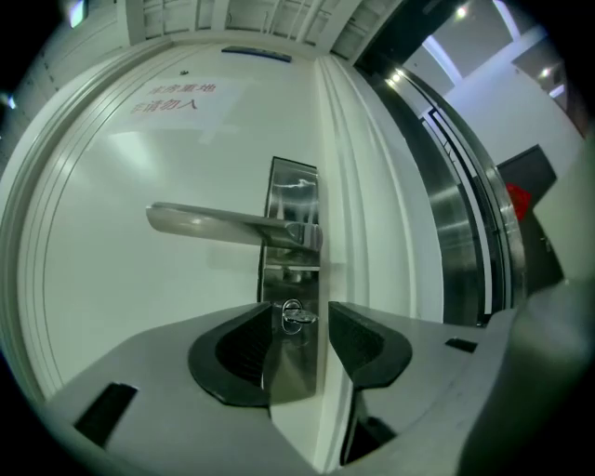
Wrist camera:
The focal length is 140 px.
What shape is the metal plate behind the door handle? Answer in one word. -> Rectangular
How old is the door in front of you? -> I can't tell from the photo.
What's the range from the camera to the steel lock plate near (x=292, y=200)? -> ~6.9 inches
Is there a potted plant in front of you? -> No, there isn't.
distance camera the small silver key near (x=294, y=314) -> ~5.3 inches
